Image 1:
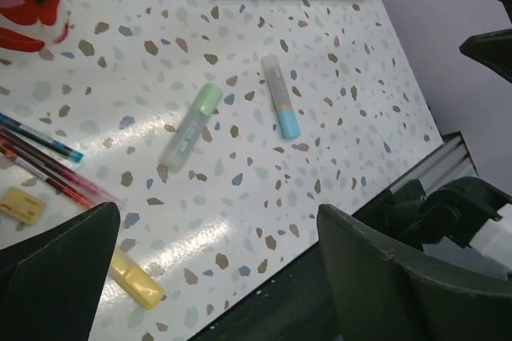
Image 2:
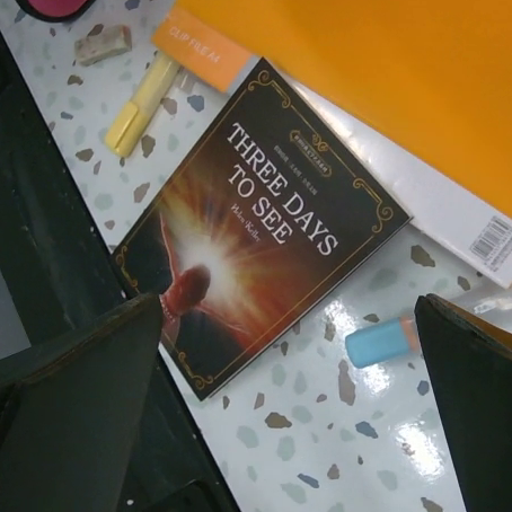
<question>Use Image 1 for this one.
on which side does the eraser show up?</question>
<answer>left</answer>
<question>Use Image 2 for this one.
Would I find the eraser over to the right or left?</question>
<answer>left</answer>
